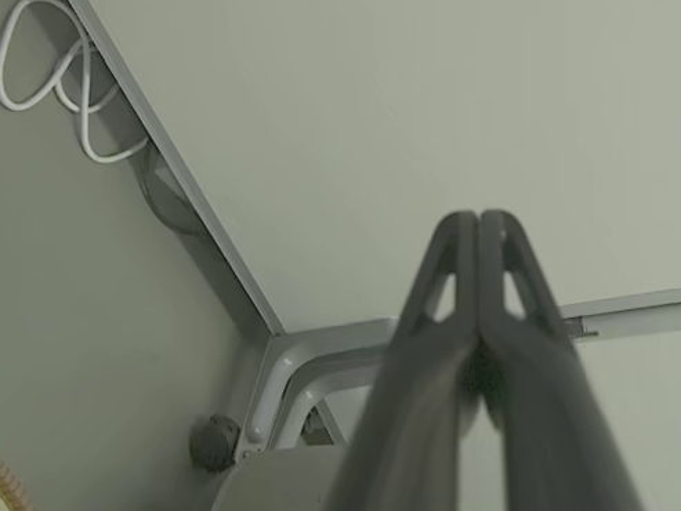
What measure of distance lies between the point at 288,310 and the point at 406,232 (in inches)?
8.43

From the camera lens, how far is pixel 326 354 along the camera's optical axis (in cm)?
98.6

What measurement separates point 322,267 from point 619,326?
391mm

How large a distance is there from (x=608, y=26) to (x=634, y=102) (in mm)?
89

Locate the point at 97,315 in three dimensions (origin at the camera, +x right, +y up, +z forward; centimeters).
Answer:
(-24.6, -6.0, 78.8)

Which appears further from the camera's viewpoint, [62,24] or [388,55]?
[62,24]

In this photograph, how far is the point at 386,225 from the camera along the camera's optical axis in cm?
81.8

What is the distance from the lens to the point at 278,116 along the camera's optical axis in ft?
2.471

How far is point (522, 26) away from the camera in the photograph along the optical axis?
625 millimetres

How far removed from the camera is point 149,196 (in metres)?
0.892

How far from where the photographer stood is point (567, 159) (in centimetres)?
70.6

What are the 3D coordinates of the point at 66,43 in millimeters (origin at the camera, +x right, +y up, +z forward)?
(-294, 235, 799)

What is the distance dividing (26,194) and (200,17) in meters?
0.240

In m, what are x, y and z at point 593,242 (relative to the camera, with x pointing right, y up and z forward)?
(0.300, 0.013, 0.769)

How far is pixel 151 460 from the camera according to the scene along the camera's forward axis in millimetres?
826

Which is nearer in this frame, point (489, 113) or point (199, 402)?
point (489, 113)

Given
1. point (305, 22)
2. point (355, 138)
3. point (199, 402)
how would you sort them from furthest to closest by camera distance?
point (199, 402)
point (355, 138)
point (305, 22)

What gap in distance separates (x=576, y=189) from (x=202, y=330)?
512mm

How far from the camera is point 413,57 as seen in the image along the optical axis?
2.208ft

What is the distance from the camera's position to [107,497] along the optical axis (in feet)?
2.508

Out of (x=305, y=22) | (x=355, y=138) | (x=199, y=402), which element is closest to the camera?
(x=305, y=22)

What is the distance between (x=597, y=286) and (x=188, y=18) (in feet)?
1.824
